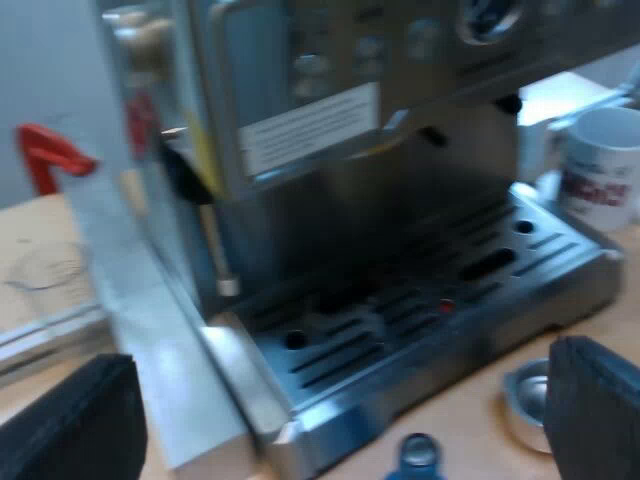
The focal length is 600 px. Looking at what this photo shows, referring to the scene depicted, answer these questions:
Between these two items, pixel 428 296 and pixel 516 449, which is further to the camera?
pixel 428 296

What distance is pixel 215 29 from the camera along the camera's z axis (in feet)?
0.760

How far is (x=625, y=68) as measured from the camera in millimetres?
825

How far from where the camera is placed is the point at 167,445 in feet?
1.266

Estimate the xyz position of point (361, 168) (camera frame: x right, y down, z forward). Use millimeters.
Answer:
(26, -67, 464)

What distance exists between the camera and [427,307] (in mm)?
452

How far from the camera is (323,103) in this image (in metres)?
0.278

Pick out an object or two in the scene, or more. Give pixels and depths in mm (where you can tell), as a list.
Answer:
- measuring glass [45, 270]
- espresso machine [400, 130]: 313 mm
- holder [526, 398]: 432 mm
- blue tamper [414, 455]: 349 mm
- steam wand [215, 250]: 422 mm
- drip tray [421, 320]: 443 mm

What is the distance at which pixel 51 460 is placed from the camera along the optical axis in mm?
85

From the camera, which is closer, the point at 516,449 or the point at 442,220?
the point at 516,449

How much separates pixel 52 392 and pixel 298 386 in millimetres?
316

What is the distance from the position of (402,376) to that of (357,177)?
15.5 centimetres

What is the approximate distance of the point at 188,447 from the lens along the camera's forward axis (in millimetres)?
384

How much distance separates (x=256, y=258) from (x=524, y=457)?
0.770 feet

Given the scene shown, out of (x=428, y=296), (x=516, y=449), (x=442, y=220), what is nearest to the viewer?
(x=516, y=449)

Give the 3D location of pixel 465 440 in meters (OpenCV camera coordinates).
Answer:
(0.097, 0.131, 0.430)

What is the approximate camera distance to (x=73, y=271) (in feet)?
1.502

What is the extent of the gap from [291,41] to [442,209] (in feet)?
1.023
